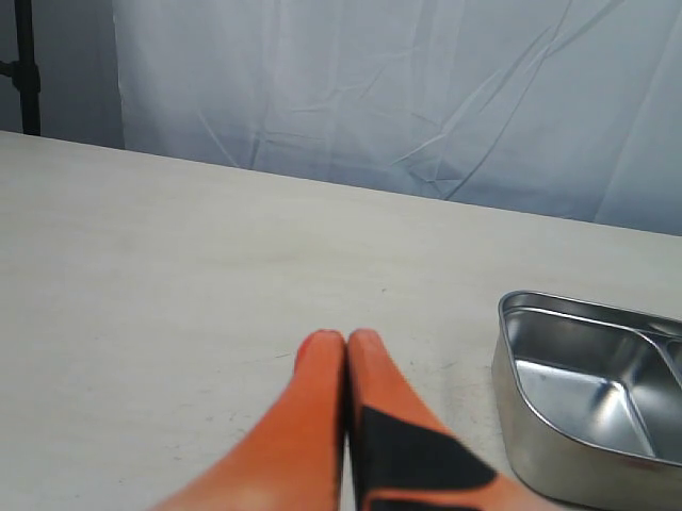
For this image, determine the depth of the spot at pixel column 80, row 166. Use millimetres. Just the number.
Answer: 611
At what distance from the camera does the spot at pixel column 49, row 391 appear in millimetres? Just the number.
Answer: 335
Please determine how far apart the spot at pixel column 49, row 391 and the spot at pixel column 384, row 311 are. Use millimetres. Just the number.
Answer: 260
If you measured straight from the spot at pixel column 204, row 290 to the spot at pixel column 325, row 116 with a ruler, what would you get in millimetres? Just the number.
Answer: 358
Is the spot at pixel column 506, row 257 in excess of 300 mm from the lens? Reply YES or NO.
Answer: YES
Can you estimate how far the spot at pixel column 43, row 411 is from the spot at pixel column 506, row 257 in millimetres? Just the number.
Answer: 465
Has the spot at pixel column 325, row 116 got more than 1600 mm of space between it and the camera? Reply YES or NO.
Answer: NO
